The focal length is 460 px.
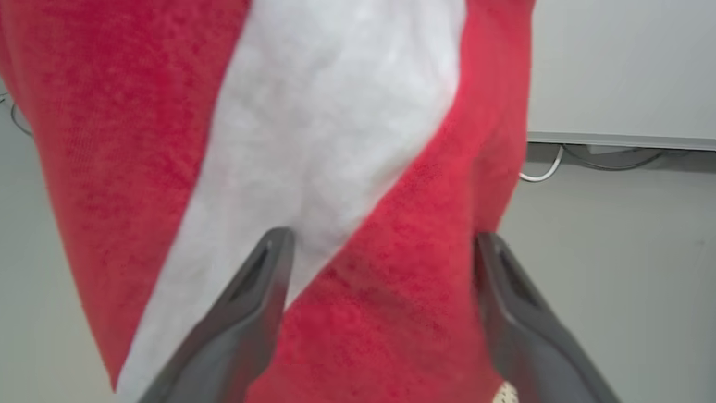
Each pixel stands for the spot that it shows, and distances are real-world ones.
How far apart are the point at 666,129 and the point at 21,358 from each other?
108.7 centimetres

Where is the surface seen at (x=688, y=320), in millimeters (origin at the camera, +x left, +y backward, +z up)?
(-400, -510, -144)

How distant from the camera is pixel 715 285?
530 millimetres

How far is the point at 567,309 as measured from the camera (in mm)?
563

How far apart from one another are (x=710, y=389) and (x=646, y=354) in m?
0.07

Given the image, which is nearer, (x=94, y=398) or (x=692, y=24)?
(x=692, y=24)

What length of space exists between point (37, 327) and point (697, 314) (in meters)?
1.03

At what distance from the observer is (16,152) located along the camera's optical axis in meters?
1.36

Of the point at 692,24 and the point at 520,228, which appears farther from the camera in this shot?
the point at 520,228

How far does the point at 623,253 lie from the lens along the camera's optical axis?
600 millimetres

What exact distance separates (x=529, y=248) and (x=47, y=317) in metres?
0.84

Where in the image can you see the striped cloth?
(120, 75)

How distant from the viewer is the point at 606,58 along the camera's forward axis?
590 millimetres

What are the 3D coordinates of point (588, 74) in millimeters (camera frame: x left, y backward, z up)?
(-321, -614, 178)

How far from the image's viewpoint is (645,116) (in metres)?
0.62

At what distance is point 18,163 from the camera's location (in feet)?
4.27

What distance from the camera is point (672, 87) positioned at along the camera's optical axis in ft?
1.90
